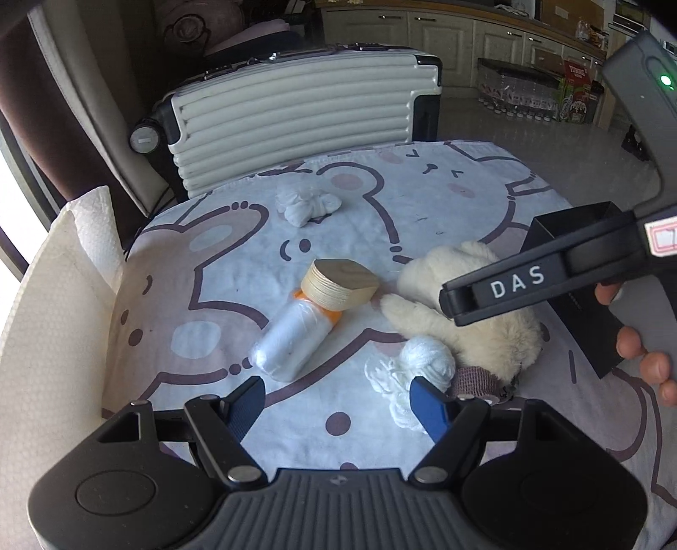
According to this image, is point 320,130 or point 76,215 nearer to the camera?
point 76,215

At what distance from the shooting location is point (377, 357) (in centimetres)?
28.1

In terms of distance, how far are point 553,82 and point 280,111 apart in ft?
4.754

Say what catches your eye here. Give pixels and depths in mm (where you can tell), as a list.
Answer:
- wooden oval block (341, 283): 251 mm
- white yarn ball (422, 360): 222 mm
- paper towel sheet (54, 305)

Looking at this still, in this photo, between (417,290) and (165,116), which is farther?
(165,116)

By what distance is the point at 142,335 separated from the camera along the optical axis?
326mm

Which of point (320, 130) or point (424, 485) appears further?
point (320, 130)

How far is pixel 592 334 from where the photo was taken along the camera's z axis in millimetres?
239

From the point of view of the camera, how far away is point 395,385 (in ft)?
0.732

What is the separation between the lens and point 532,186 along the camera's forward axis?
1.427ft

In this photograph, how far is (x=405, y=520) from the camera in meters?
0.047

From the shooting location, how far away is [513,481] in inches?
2.09

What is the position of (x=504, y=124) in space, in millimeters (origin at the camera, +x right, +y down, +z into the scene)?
(707, -789, 1036)

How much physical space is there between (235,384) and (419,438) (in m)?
0.169

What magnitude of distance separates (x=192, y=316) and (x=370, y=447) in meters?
0.236

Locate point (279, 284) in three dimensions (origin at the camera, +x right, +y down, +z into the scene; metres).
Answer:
(-0.064, -0.027, 0.342)

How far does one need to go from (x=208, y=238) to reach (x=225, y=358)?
0.201m

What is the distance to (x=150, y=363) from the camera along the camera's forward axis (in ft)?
0.996
